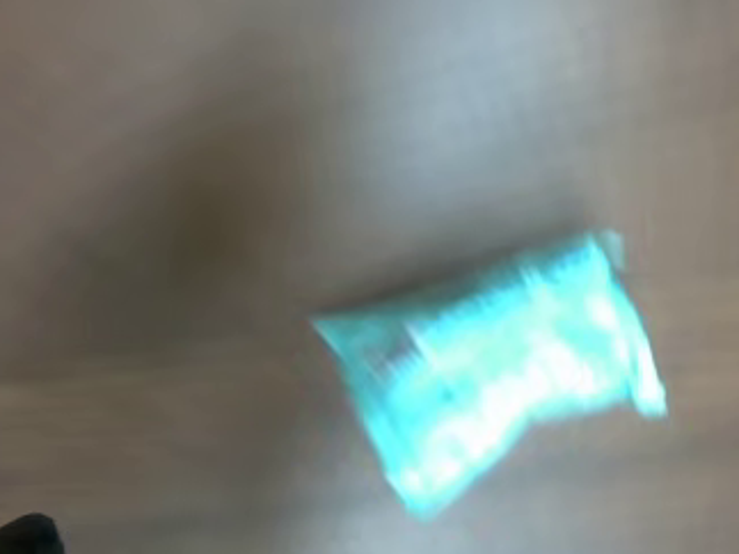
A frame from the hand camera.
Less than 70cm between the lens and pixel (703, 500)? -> Yes
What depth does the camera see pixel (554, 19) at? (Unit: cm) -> 29.4cm
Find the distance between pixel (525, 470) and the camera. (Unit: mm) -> 332mm
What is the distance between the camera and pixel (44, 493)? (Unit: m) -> 0.331m
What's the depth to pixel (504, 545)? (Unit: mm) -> 339mm
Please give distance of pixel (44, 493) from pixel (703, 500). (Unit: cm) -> 29.8cm
